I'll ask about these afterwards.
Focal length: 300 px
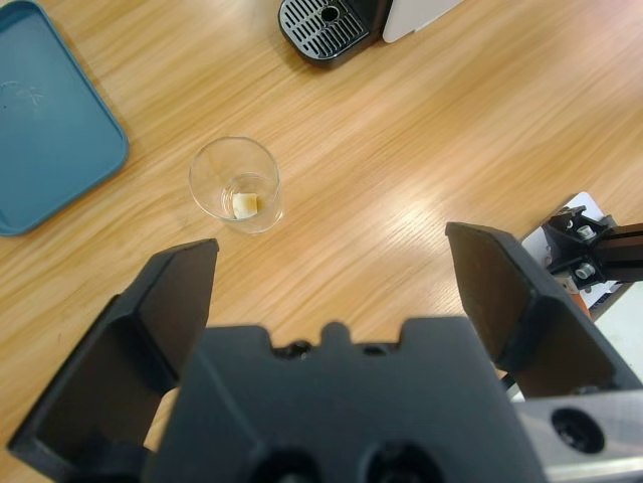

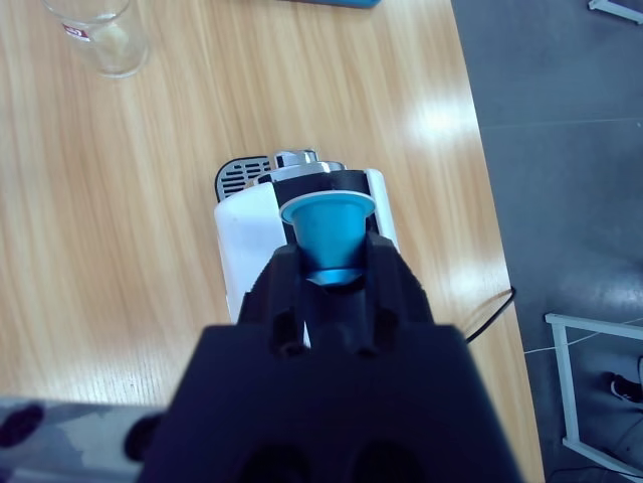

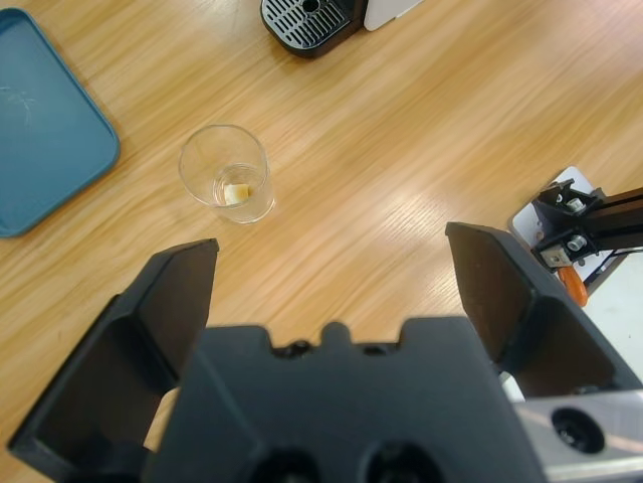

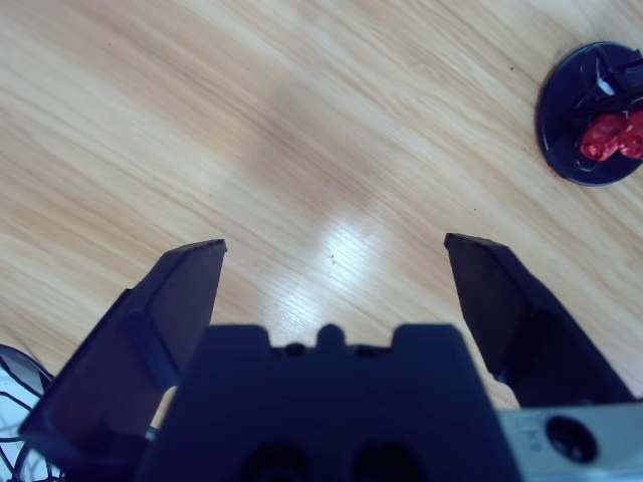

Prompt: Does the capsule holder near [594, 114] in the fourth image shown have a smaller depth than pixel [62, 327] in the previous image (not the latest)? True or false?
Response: true

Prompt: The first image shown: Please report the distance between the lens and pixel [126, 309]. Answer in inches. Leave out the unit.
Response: 2.9

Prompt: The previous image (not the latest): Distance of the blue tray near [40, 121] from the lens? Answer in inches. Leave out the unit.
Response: 12.4

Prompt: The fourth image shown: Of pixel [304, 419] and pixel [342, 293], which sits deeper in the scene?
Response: pixel [342, 293]

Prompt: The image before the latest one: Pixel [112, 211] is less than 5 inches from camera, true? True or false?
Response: false

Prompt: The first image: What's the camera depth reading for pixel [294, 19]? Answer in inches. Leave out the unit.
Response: 12.3

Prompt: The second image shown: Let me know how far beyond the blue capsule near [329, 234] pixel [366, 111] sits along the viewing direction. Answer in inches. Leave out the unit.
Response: 11.8

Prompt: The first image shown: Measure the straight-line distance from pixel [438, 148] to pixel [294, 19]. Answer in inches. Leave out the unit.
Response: 8.2

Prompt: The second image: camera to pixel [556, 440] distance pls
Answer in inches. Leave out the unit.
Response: 63.6

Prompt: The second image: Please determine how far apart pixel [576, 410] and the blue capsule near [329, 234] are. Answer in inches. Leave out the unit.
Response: 85.5

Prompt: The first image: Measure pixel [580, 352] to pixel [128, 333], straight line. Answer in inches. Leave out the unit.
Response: 4.1

